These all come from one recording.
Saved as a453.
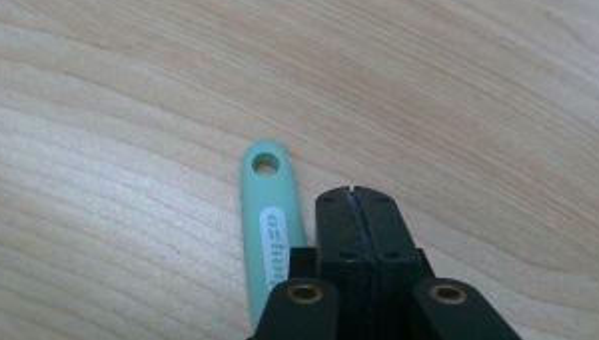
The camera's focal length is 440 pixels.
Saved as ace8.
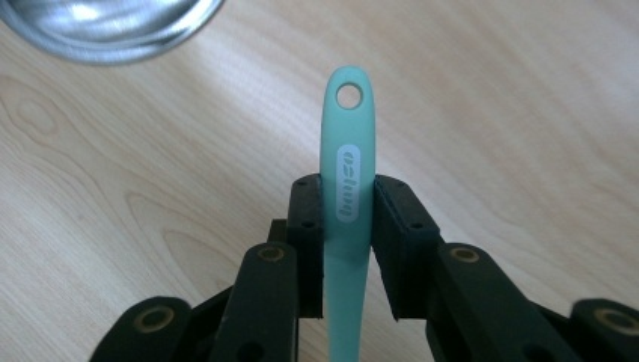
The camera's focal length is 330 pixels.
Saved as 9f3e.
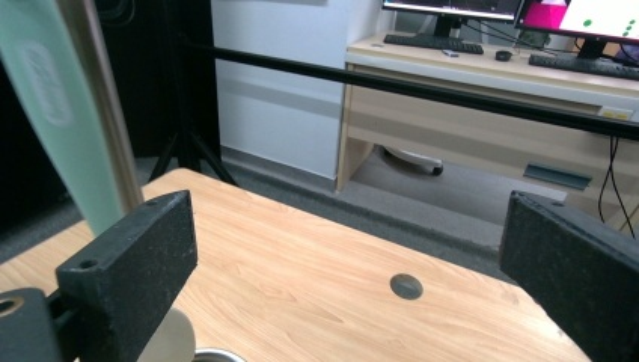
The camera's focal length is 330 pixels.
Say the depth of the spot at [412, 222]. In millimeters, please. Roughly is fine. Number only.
1599

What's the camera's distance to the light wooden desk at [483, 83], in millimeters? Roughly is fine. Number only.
1215

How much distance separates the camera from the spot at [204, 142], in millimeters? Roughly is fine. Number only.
1620

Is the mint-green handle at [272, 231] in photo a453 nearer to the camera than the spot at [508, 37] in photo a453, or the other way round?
mint-green handle at [272, 231] in photo a453

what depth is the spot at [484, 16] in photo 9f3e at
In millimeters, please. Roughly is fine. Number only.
1411

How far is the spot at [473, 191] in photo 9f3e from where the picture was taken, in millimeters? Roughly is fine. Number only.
1878

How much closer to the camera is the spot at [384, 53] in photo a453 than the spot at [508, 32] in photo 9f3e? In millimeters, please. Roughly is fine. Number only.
1515

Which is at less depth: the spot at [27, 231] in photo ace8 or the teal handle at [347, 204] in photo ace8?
teal handle at [347, 204] in photo ace8

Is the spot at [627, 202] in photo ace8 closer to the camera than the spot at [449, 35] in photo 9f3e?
yes

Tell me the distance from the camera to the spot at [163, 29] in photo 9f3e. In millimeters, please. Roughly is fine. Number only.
1305

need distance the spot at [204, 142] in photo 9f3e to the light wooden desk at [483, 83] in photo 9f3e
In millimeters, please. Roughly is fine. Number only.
1259

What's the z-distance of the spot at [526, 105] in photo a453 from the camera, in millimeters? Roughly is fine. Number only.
150

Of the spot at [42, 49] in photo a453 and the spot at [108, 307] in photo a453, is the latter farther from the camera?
no

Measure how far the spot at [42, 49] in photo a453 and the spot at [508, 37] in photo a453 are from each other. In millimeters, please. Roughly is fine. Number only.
165

